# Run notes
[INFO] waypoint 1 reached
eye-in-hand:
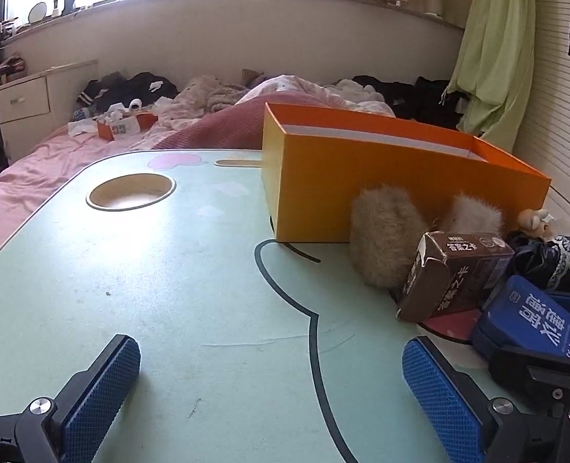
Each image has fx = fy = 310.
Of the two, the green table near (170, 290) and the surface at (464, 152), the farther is the surface at (464, 152).
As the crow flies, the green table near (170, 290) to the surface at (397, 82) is 1.502 m.
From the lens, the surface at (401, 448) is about 0.087 m away.
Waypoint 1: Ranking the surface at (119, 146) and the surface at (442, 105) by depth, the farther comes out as the surface at (442, 105).
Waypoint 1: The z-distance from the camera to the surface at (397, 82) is 1.306 m.
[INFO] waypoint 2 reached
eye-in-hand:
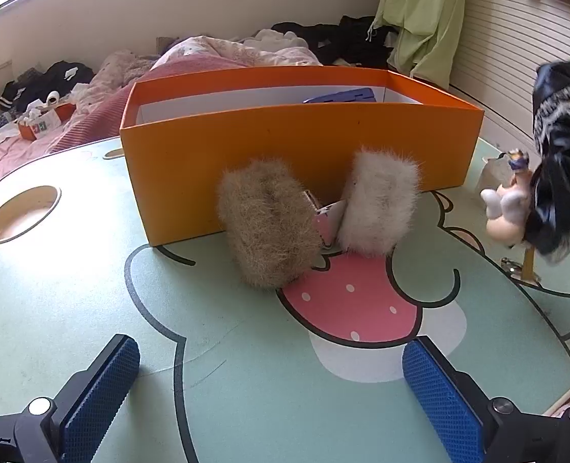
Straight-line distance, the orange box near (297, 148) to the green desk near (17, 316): 0.173 m.
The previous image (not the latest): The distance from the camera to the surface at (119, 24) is 1.130 m.
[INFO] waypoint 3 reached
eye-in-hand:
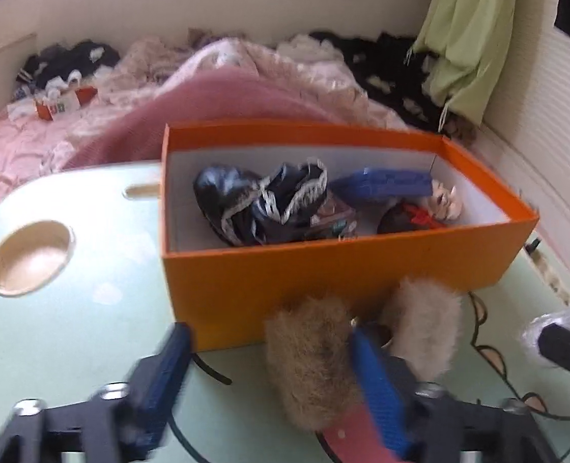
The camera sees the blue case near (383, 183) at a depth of 0.203 m.
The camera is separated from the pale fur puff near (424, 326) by 0.130 m.
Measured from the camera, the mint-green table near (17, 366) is 0.112 m away.
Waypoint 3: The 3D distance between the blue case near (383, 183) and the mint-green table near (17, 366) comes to 0.254 m.
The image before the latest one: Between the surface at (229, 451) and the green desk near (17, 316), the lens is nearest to the surface at (229, 451).
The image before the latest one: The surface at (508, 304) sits 0.136 m from the camera.
